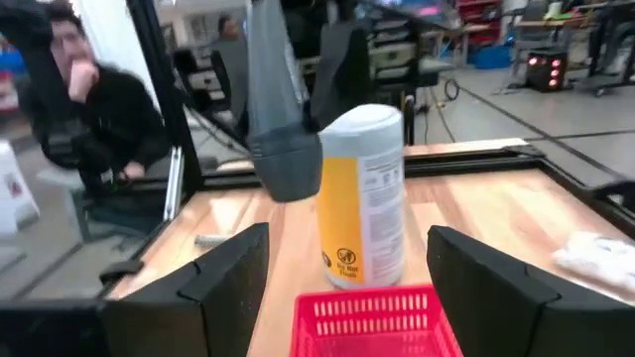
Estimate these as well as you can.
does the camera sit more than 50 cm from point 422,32 No.
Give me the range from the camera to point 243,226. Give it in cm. Roughly 57.7 cm.
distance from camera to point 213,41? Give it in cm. Somewhere near 22.4 cm.
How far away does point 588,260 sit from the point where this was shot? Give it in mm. That's 380 mm.
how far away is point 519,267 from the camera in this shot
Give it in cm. That's 7.3 cm.
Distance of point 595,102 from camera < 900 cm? Yes.
